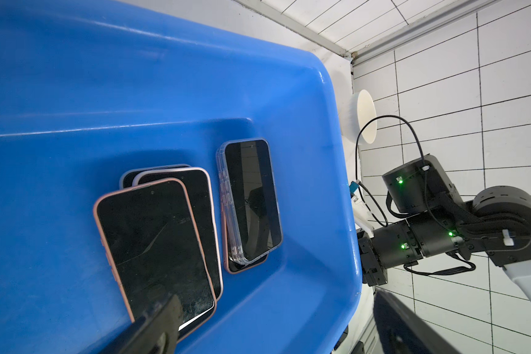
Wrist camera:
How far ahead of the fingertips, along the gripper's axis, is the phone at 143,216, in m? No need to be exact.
I'd say 0.09m.
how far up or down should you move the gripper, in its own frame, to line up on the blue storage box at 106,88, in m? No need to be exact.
It's 0.08m up.
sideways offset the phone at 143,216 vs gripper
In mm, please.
My estimate is 113mm to the left.
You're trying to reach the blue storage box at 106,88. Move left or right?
Left, no doubt.
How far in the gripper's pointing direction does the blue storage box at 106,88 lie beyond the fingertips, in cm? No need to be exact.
Close to 9cm.
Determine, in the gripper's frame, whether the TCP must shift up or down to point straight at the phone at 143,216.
Go down.
